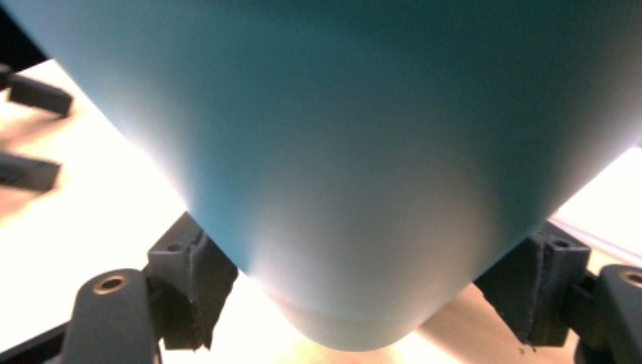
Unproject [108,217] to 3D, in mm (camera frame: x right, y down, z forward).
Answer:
(-137, 23, 212)

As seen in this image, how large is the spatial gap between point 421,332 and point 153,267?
0.131 metres

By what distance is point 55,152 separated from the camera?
25.8 cm

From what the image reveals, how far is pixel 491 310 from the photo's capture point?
0.159 meters

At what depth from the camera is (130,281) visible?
63 millimetres

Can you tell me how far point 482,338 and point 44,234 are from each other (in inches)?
10.13

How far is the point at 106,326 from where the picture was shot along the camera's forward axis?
0.053 meters

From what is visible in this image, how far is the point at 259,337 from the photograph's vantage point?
0.158 m

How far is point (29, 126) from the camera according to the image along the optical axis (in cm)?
28.2

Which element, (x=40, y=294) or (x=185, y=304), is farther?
(x=40, y=294)

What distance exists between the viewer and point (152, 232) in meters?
0.201

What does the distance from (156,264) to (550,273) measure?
8.2cm

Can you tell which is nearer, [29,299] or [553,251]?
[553,251]

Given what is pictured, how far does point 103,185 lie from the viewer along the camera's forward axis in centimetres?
23.1

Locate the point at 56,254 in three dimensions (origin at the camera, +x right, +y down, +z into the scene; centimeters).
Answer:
(-15.8, 4.3, 19.6)

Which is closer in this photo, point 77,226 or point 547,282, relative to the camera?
point 547,282

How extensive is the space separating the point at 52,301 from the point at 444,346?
0.668ft

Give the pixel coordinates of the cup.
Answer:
(333,152)
